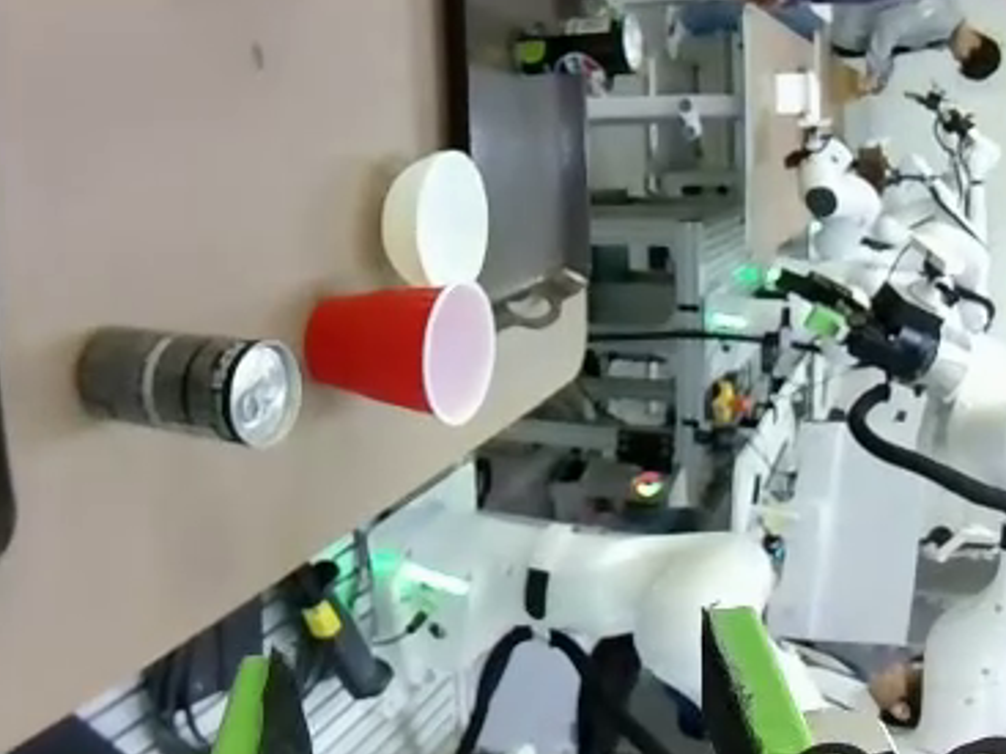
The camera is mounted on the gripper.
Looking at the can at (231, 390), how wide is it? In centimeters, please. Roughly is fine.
I'd put it at 5 cm.
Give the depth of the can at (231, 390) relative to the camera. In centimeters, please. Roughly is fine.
Maybe 50 cm.
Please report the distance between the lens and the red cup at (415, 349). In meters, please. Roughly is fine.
Depth: 0.71 m.
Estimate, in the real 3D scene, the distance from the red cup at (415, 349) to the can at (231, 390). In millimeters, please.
My estimate is 225 mm.
